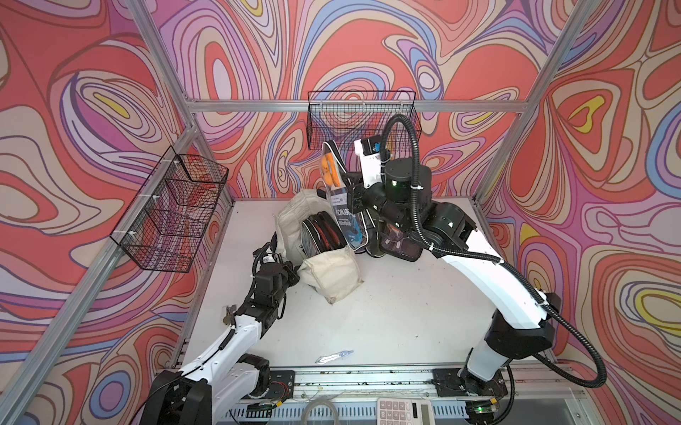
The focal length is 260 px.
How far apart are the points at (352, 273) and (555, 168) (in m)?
0.72
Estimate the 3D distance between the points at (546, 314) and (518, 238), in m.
0.68
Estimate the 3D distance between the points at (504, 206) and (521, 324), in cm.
78.3
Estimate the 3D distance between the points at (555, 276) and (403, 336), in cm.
51.8
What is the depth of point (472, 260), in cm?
40.6
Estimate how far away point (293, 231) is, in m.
1.02
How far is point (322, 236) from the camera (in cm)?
90.9
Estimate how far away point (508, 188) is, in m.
1.05
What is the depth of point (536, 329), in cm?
41.0
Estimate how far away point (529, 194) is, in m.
0.92
